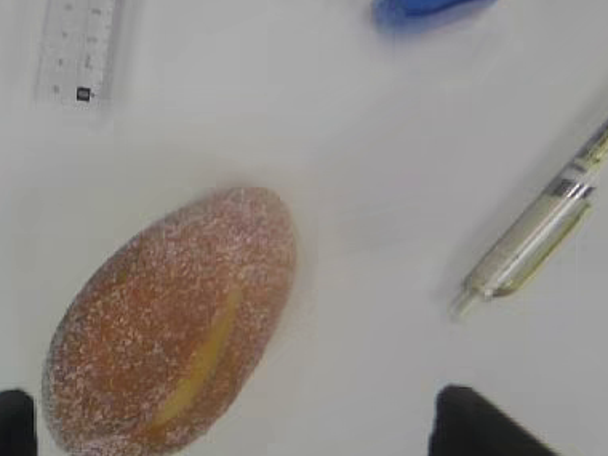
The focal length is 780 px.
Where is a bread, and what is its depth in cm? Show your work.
Location: (168, 328)
Opposite edges: (95, 273), (249, 373)
Size in the image = √((249 − 95)² + (373 − 273)²) = 184 px
Actual size ≈ 5.8 cm
Distance from the camera = focal length × actual size / size in the image = 780 × 5.8 / 184 = 24.6 cm
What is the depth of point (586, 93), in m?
0.274
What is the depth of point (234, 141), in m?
0.294
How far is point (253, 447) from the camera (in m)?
0.300
